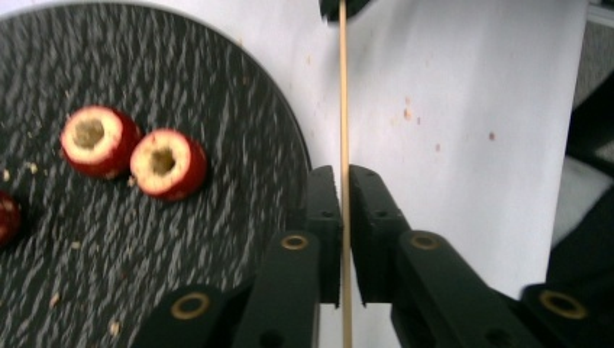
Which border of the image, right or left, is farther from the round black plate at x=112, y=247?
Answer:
right
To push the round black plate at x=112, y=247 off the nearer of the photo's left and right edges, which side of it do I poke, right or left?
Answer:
right
